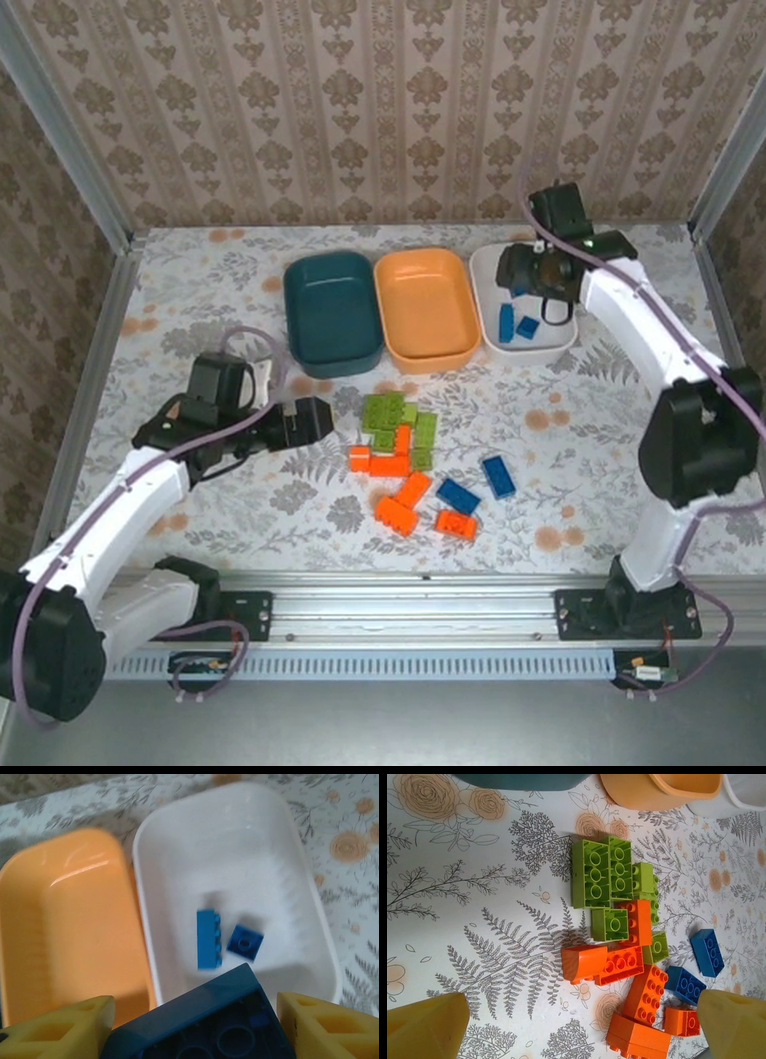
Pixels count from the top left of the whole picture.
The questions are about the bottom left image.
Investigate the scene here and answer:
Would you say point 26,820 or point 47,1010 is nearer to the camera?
point 47,1010

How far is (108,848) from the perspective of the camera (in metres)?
0.29

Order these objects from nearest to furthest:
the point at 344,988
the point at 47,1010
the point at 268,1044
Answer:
the point at 268,1044
the point at 344,988
the point at 47,1010

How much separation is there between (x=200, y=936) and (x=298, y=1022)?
0.582ft

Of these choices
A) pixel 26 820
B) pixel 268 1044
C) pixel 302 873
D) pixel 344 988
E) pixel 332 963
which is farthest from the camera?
pixel 26 820

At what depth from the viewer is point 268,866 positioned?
0.28m

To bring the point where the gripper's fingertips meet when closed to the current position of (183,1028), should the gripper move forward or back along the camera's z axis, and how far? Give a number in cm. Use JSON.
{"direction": "back", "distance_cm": 2.3}

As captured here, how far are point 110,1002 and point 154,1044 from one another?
31 millimetres

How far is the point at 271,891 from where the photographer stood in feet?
0.90

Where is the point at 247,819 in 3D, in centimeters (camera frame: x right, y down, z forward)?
(6.7, -11.5, 27.3)

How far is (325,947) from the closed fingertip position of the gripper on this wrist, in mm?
158

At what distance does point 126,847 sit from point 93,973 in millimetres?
175

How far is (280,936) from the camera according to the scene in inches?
10.36

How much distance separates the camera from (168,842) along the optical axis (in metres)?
0.29

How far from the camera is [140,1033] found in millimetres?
77

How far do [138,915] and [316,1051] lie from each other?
0.20 m

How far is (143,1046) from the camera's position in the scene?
2.70 inches

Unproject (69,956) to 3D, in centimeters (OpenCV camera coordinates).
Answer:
(-16.1, 5.3, 30.6)

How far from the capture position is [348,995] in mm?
243

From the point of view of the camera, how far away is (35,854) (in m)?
0.27

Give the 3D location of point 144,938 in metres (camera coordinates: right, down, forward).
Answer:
(-0.046, 0.022, 0.228)

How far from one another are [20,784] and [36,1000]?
1.115 ft

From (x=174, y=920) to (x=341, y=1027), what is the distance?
228 mm

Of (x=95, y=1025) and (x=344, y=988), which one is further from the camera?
(x=344, y=988)

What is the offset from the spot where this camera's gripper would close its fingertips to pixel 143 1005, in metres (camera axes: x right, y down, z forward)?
(-0.059, 0.072, 0.185)

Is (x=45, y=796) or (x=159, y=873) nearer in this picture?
(x=159, y=873)

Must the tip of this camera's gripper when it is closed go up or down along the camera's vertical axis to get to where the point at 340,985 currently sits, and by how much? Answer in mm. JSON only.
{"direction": "down", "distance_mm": 22}
